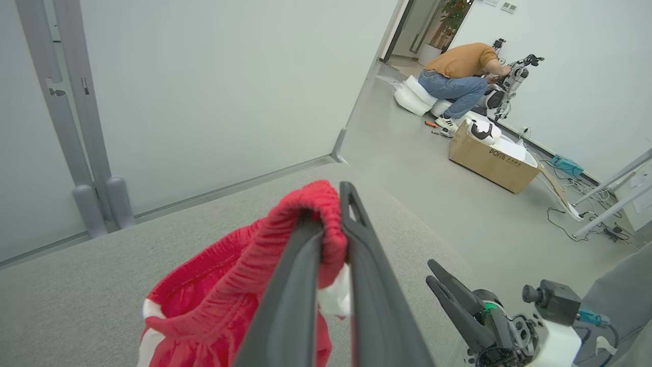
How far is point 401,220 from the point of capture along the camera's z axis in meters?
0.679

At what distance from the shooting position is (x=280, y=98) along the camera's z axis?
86.8 cm

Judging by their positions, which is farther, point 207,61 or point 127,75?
point 207,61

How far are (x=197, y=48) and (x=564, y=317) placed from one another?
0.782m

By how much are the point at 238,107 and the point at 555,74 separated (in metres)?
3.438

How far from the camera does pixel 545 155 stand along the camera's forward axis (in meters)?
2.968

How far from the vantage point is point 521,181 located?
1.940 metres

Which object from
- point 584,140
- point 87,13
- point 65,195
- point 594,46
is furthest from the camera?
point 584,140

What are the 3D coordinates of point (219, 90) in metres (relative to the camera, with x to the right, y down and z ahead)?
(-0.298, -0.238, 0.688)

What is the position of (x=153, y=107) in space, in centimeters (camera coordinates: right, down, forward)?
(-41.8, -16.6, 59.1)

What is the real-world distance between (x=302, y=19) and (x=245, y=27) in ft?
0.635

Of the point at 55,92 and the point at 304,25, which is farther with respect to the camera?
the point at 304,25

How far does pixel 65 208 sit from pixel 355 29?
103.2 centimetres

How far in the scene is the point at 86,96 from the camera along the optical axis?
48.5cm

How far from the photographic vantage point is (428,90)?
8.177 ft

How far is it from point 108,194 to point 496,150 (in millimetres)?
2316

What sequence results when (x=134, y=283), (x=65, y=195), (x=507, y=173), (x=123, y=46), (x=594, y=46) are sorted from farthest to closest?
(x=594, y=46) → (x=507, y=173) → (x=65, y=195) → (x=123, y=46) → (x=134, y=283)

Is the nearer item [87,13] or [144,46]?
[87,13]

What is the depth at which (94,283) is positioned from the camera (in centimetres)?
33.1

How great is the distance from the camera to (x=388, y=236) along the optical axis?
0.616m

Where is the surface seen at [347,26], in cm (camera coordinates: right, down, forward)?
(7.5, -53.3, 88.1)

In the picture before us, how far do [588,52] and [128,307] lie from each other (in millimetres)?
3822

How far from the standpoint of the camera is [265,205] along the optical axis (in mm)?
556
